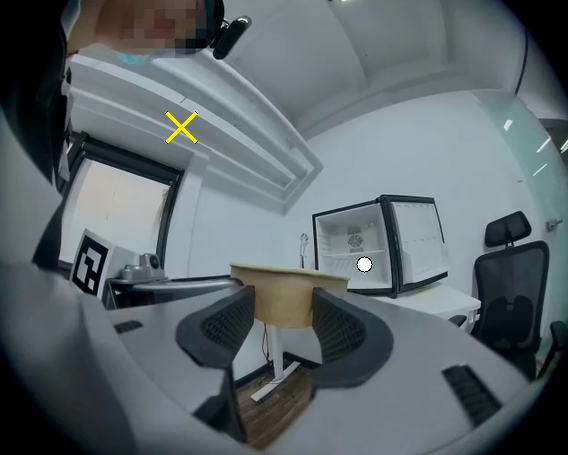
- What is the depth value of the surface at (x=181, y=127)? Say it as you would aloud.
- seventy-three centimetres
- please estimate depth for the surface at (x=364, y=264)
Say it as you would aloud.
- seventy-eight centimetres
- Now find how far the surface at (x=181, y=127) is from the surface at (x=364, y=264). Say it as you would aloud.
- one hundred sixty-two centimetres
